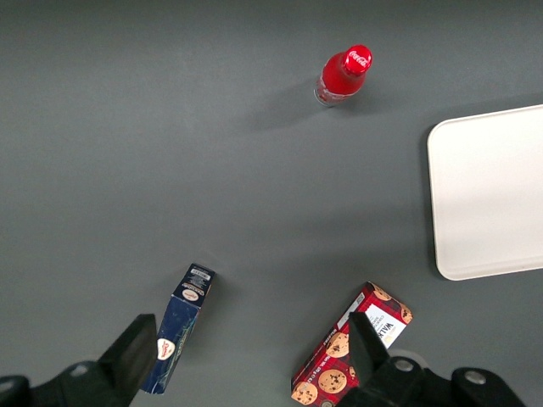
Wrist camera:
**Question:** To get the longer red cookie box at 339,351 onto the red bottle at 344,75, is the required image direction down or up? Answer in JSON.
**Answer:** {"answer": "up"}

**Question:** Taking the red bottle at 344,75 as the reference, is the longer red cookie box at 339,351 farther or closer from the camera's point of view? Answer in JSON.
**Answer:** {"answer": "farther"}

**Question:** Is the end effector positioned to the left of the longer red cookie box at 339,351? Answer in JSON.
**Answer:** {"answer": true}

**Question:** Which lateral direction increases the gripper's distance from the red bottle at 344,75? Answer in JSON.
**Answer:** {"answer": "left"}

